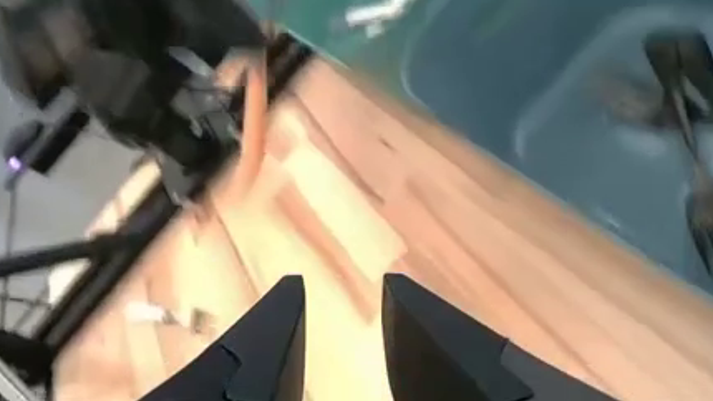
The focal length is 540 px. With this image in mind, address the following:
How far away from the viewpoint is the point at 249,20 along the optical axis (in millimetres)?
270

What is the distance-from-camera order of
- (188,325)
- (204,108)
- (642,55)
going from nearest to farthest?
1. (642,55)
2. (188,325)
3. (204,108)

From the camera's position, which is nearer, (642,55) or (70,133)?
(642,55)

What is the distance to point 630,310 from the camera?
12.31 inches

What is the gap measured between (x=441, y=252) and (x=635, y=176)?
0.133 metres

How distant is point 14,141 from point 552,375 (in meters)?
1.216

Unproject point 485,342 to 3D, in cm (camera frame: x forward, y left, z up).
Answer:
(7.8, -1.8, -2.0)

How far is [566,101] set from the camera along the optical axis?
1.303 feet

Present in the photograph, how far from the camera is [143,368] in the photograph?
56.0cm

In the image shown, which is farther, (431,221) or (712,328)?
(431,221)

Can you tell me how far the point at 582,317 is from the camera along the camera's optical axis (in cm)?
32.5

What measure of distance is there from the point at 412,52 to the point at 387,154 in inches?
6.05

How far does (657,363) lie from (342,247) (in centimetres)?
24.5

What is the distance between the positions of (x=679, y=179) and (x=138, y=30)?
0.313 m

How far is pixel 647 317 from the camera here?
30.6 centimetres

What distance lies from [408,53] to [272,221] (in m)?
0.257

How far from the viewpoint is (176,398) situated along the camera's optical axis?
5.8 centimetres

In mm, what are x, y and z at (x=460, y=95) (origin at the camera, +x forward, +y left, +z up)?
(364, -67, 69)

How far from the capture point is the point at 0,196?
4040 mm

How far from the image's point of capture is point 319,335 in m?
0.437

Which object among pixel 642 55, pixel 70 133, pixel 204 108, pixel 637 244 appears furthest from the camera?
pixel 70 133

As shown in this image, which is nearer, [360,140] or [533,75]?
[533,75]

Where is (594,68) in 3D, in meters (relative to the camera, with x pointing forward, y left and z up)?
(0.396, -0.165, 0.092)
